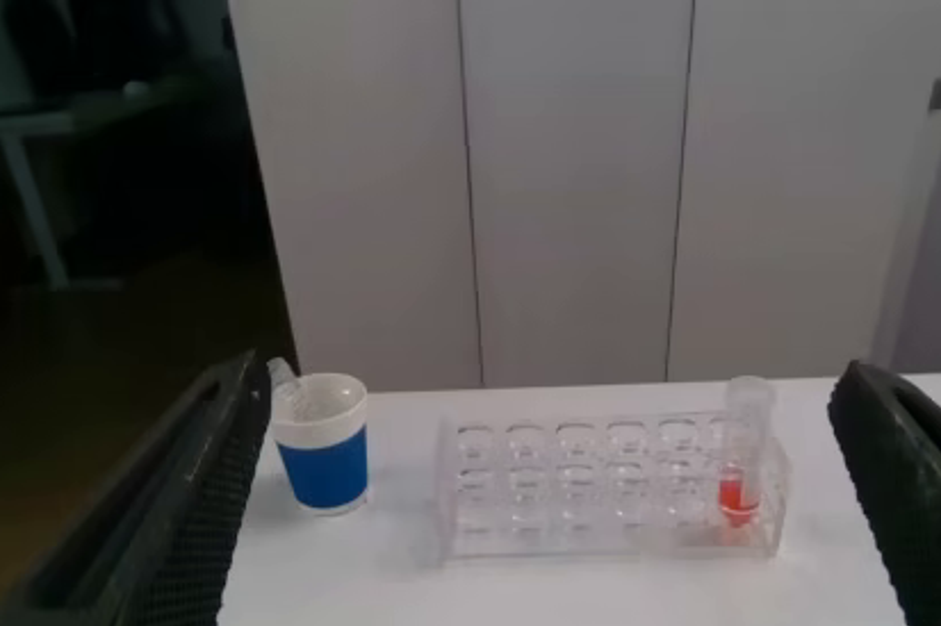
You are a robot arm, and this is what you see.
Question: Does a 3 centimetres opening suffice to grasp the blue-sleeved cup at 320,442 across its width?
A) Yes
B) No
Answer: B

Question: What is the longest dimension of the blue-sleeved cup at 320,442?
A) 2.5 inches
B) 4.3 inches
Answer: B

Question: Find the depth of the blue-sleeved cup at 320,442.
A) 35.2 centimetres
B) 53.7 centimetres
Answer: B

